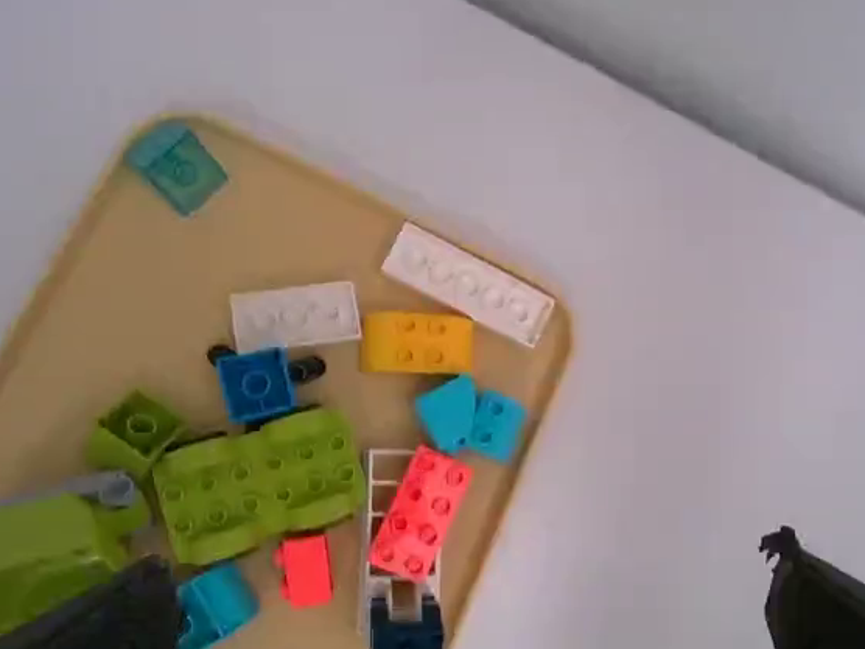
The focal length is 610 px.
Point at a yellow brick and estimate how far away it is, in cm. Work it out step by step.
Location: (416, 343)
Edges: (361, 340), (472, 345)
Span in pixels = √((472 − 361)² + (345 − 340)²) = 111 px
Physical span ≈ 6.0 cm
Distance from the camera = focal length × physical span ÷ span in pixels = 610 × 6.0 ÷ 111 = 33.0 cm
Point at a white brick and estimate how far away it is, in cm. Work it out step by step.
Location: (470, 284)
Edges: (393, 246), (545, 324)
Span in pixels = √((545 − 393)² + (324 − 246)²) = 171 px
Physical span ≈ 9.6 cm
Distance from the camera = focal length × physical span ÷ span in pixels = 610 × 9.6 ÷ 171 = 34.2 cm
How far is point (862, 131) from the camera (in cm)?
37.9
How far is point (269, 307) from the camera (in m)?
0.317
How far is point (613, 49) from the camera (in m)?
0.396
